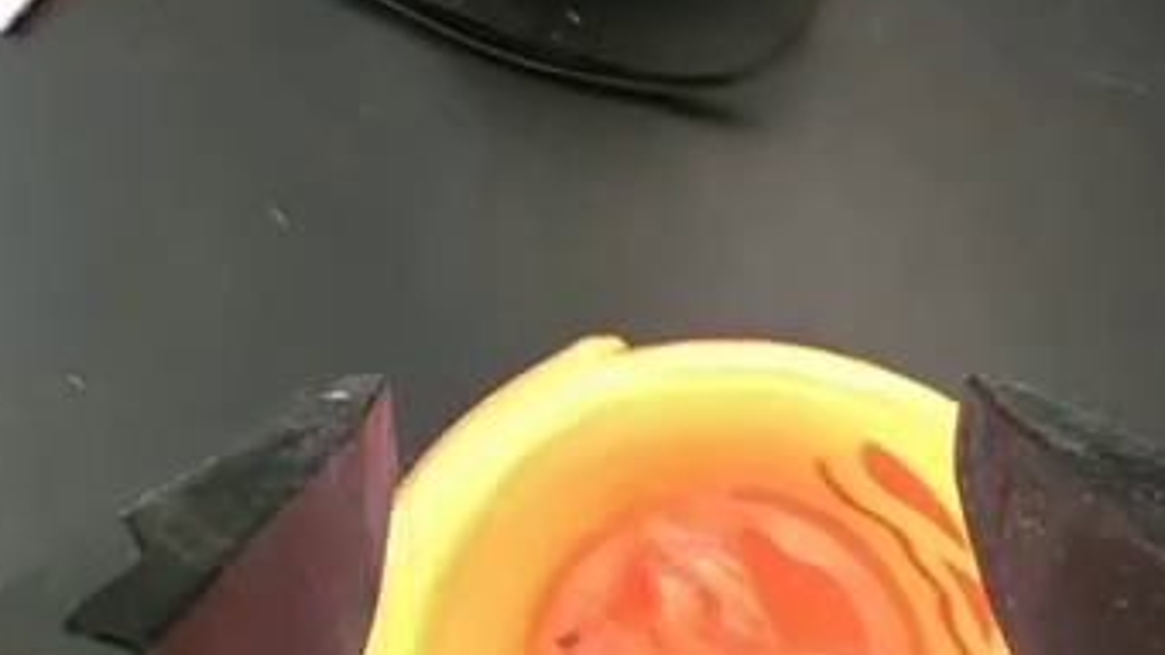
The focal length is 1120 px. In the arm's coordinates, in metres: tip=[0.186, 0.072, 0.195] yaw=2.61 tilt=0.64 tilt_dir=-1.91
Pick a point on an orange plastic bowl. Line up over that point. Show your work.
Orange plastic bowl: at (683, 632)
Spot straight below the gripper: (719, 503)
Gap right in the image ≈ -0.011 m
Gap up in the image ≈ -0.033 m
Image right, in the arm's axes = (cos(yaw), sin(yaw)) = (cos(2.61), sin(2.61)) = (-0.862, 0.507)
Image up, in the arm's axes = (-sin(yaw), cos(yaw)) = (-0.507, -0.862)
Move = gap right · image right + gap up · image up = -0.011 · (-0.862, 0.507) + (-0.033) · (-0.507, -0.862) = (0.026, 0.023) m
Goal = tip + move = (0.186, 0.072) + (0.026, 0.023) = (0.212, 0.095) m
Distance to move = √(0.026² + 0.023²) = 0.035 m
Already lined up (within 0.02 m)? 0.035 ≥ 0.02, so no
